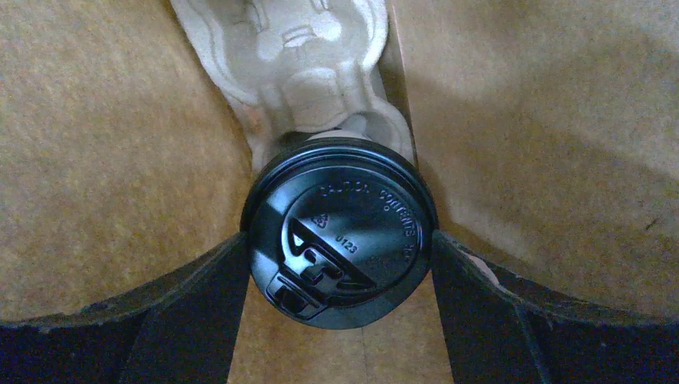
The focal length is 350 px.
[INFO] measured fingertip distance to the round black plastic lid at [340, 232] (millimetres): 14
